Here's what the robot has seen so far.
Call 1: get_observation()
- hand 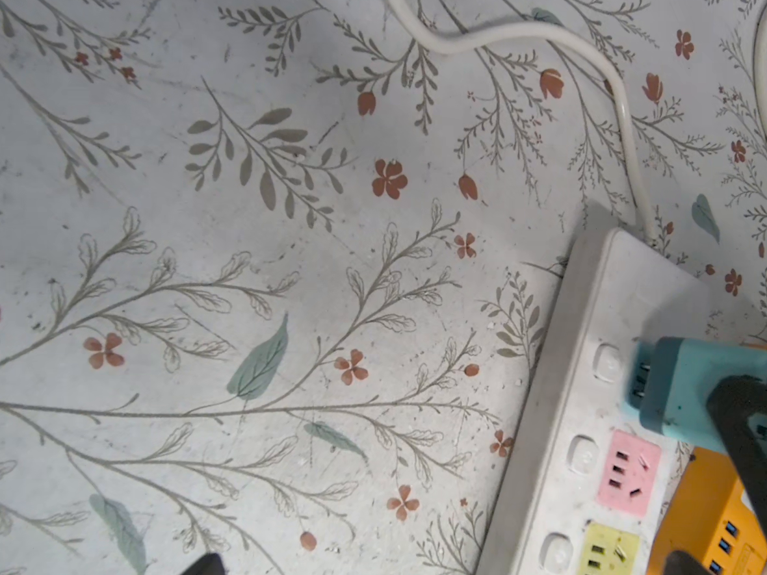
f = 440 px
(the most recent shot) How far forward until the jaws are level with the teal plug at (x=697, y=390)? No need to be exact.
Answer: 92 mm
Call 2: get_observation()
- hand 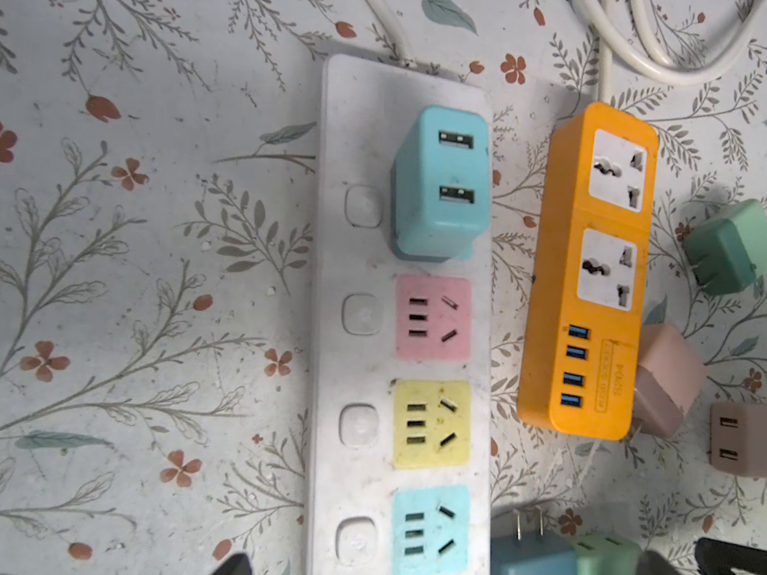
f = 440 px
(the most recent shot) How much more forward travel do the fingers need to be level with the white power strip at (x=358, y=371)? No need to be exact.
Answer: 88 mm
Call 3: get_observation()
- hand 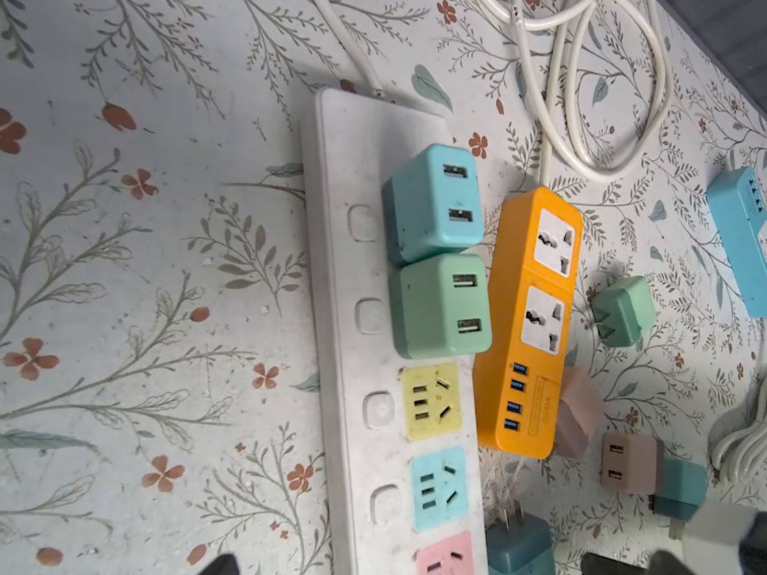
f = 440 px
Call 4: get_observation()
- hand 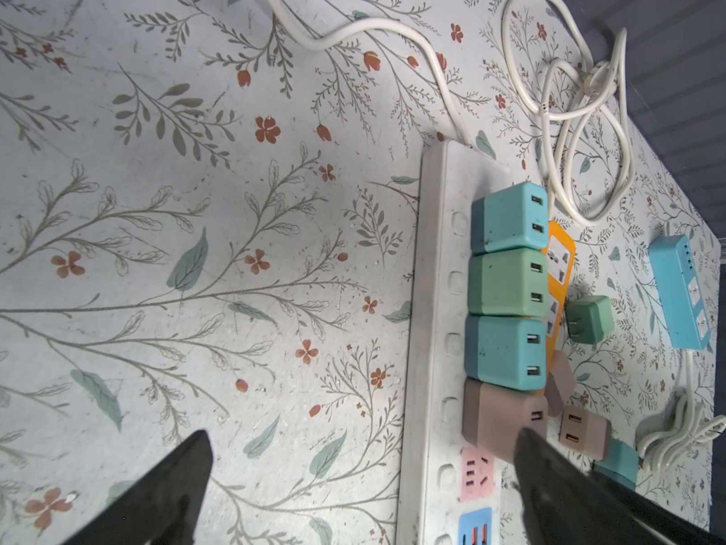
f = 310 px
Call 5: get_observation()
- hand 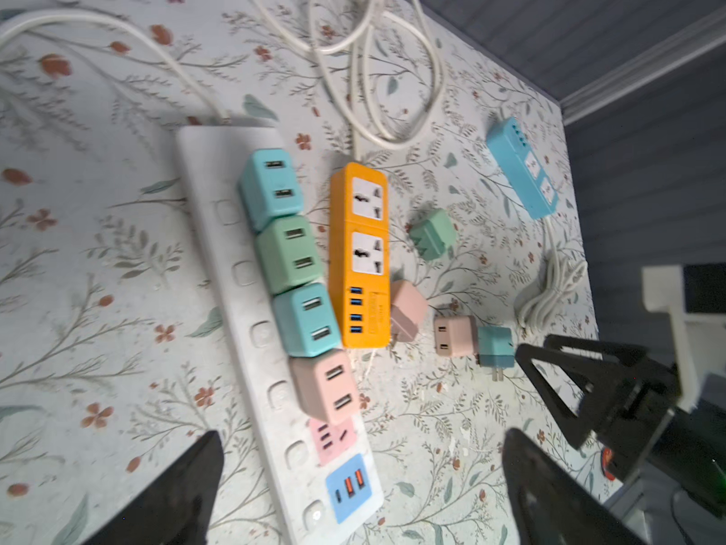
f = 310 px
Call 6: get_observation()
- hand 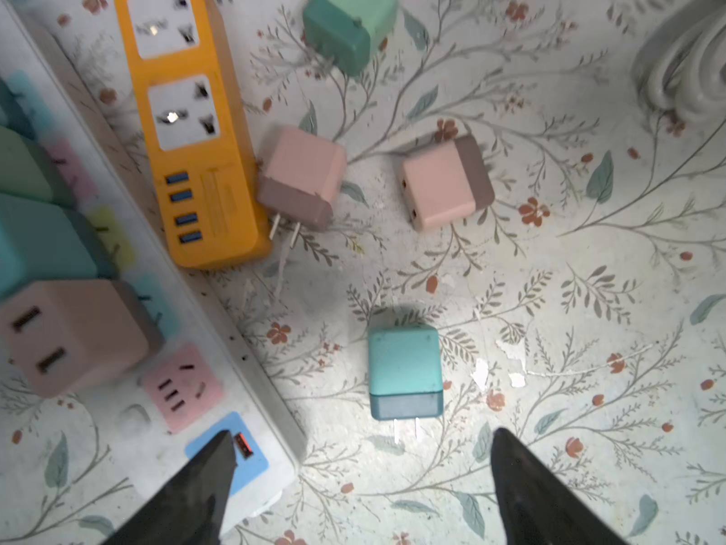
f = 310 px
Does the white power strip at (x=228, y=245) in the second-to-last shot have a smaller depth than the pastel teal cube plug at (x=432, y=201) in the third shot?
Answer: No
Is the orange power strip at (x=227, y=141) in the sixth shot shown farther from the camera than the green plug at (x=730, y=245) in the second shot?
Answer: No
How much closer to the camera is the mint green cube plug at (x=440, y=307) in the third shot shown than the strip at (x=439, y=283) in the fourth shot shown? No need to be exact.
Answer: 34 mm
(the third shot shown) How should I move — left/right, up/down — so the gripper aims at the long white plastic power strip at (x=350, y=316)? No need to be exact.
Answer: 41 mm to the left, 2 mm up
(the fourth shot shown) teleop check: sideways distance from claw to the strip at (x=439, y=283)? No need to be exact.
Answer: 56 mm to the right
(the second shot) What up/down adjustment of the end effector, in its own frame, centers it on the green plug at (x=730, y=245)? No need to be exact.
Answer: 12 mm up
